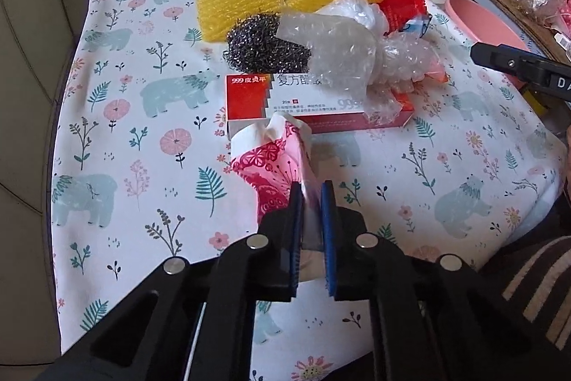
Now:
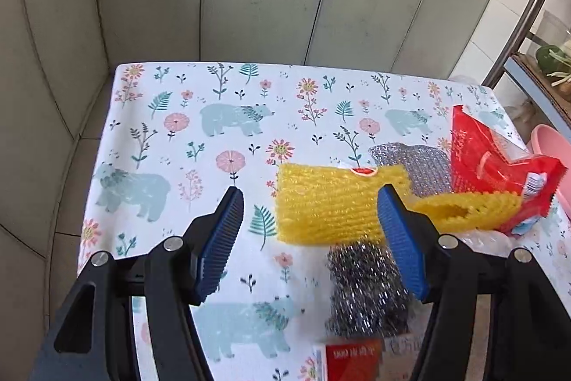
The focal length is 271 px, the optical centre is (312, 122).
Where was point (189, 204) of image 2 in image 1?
[145, 35]
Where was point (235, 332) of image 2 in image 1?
[169, 94]
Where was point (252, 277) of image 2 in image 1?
[184, 61]
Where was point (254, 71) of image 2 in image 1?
out of view
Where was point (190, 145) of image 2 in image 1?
[147, 10]
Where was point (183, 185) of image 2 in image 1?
[141, 28]
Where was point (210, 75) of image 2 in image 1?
out of view
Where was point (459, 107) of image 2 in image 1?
out of view
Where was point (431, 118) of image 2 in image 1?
out of view
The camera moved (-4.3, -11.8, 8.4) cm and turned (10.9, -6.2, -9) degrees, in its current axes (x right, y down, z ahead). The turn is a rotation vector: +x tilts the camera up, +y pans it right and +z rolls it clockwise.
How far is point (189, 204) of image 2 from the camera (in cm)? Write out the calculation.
Match in image 1: (145, 35)
Lens distortion: too large to triangulate
Estimated depth ≈ 16.4 cm
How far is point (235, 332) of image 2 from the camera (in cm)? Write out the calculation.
Match in image 1: (169, 94)
Lens distortion: too large to triangulate
Estimated depth ≈ 11.4 cm
